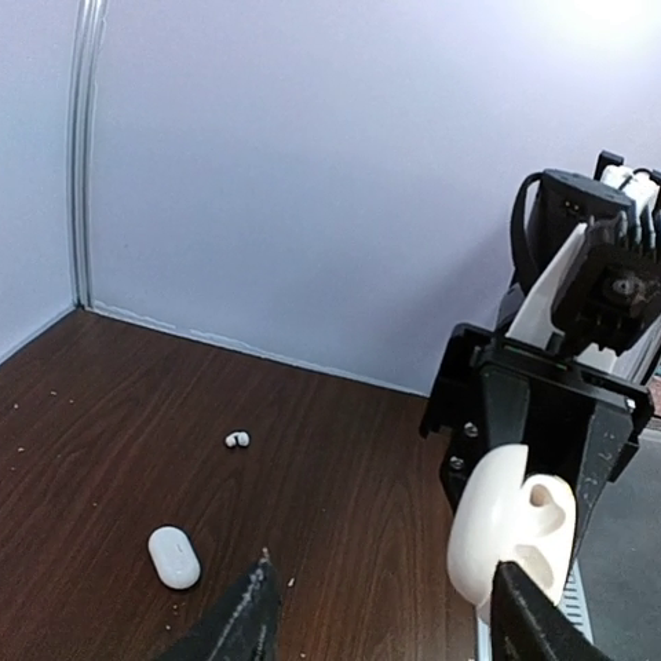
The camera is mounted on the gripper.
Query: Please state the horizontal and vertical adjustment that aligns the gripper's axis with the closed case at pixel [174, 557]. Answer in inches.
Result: Go 7.5 inches to the left and 9.4 inches down.
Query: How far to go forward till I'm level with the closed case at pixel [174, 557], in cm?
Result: Estimated 18.8 centimeters.
